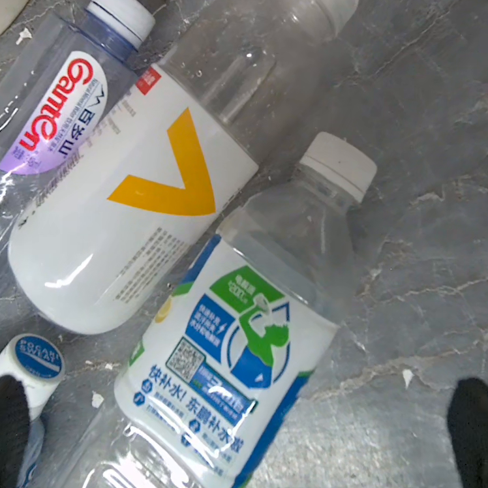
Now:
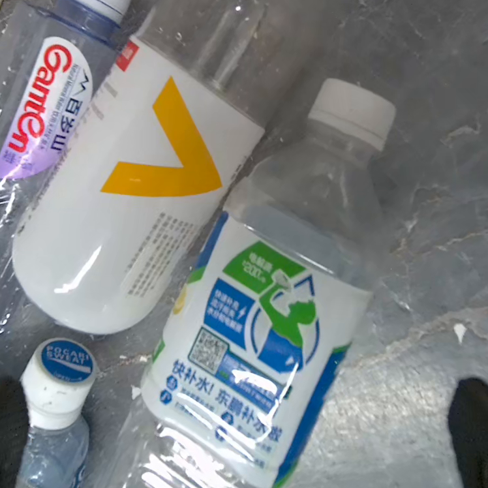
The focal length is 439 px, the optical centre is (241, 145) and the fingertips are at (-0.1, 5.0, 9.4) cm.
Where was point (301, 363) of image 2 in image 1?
[269, 381]
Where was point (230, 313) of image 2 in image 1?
[211, 327]
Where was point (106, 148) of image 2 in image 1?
[117, 160]
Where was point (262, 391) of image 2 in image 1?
[230, 403]
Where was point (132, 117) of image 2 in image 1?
[145, 136]
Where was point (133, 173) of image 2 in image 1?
[139, 187]
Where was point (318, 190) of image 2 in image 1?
[298, 229]
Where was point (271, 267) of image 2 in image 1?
[253, 290]
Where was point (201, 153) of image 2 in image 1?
[203, 179]
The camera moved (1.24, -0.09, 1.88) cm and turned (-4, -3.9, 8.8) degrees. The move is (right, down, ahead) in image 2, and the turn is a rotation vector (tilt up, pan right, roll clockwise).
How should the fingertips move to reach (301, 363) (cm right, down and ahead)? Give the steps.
In image 1: (269, 381)
Lens distortion: small, but non-square pixels can throw off triangulation
Depth ≈ 14.1 cm
Right of the camera ≈ 1.9 cm
Down from the camera ≈ 6.6 cm
From the fingertips = (right, down, depth) - fingertips = (1.9, 6.6, 14.1) - (-0.1, 5.0, 9.4) = (2.0, 1.6, 4.7) cm
Between the fingers? no
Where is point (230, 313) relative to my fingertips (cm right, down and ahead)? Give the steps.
In image 1: (211, 327)
Lens distortion: small
With the camera's turn undone = (211, 327) rotated by (4, 3.9, -8.8) degrees = (266, 292)
Shift in x = 266 - 230 = 36 px
Pixels from centre = 266 - 241 = 25 px
Depth = (focal length · move right - pixels from centre · move ahead) / shift = (439 · 1.24 - 25 · 1.88) / 36 = (544.36 - 47) / 36 = 497.36 / 36 = 13.8 cm
Right of the camera ≈ -0.3 cm
Down from the camera ≈ 4.9 cm
From the fingertips = (right, down, depth) - fingertips = (-0.3, 4.9, 13.8) - (-0.1, 5.0, 9.4) = (-0.2, -0.1, 4.4) cm
Between the fingers? no
